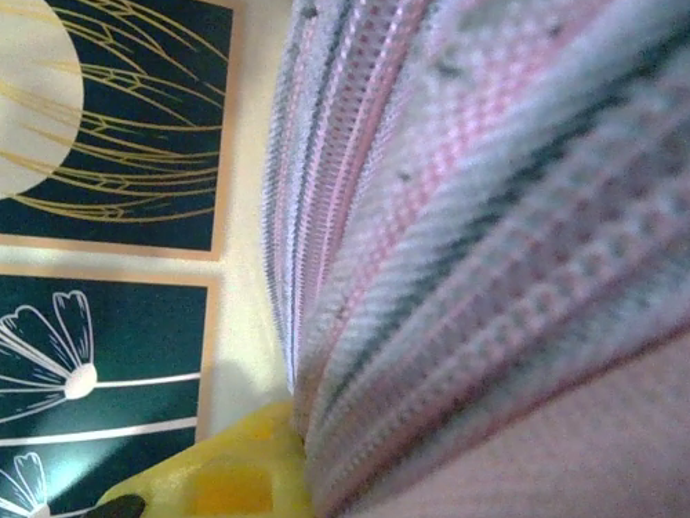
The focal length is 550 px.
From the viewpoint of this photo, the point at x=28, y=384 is 0.570 m away.
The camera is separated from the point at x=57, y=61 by 0.575 m.
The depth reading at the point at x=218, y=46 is 0.658 m.
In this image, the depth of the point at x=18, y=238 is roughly 0.563 m.
